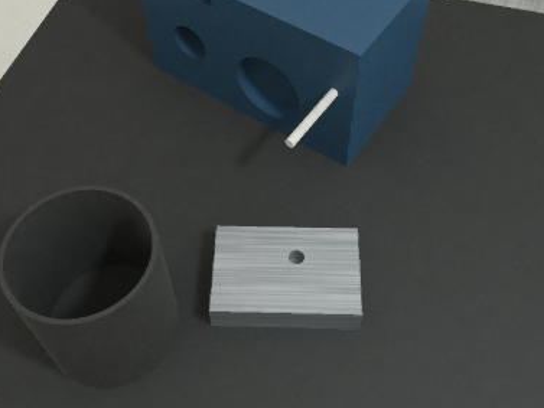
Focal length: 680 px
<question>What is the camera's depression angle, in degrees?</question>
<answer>56°</answer>
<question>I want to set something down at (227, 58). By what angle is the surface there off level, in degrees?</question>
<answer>90°</answer>
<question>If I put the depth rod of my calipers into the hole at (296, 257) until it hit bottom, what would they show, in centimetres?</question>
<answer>0.8 cm</answer>
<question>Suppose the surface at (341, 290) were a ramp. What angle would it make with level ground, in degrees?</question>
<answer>0°</answer>
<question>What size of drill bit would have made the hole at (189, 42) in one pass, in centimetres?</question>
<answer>2.2 cm</answer>
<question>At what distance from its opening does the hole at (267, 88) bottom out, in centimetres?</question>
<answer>0.9 cm</answer>
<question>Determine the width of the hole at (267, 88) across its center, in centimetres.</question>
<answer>4.1 cm</answer>
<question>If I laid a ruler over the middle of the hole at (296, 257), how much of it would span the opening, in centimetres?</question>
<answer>0.7 cm</answer>
